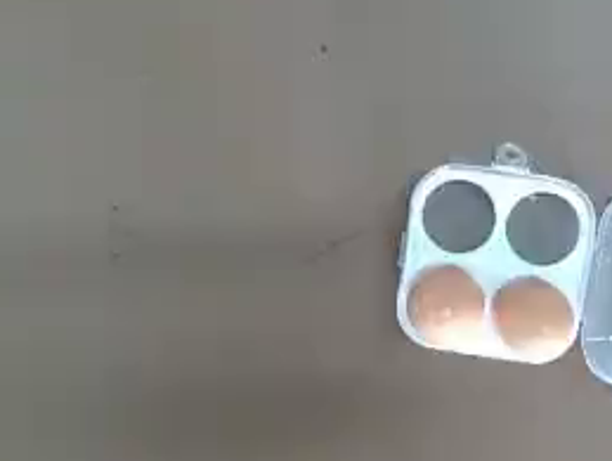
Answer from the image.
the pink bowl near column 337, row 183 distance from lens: Pink bowl not visible.
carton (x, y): column 584, row 291
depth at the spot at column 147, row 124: 55.1 centimeters.
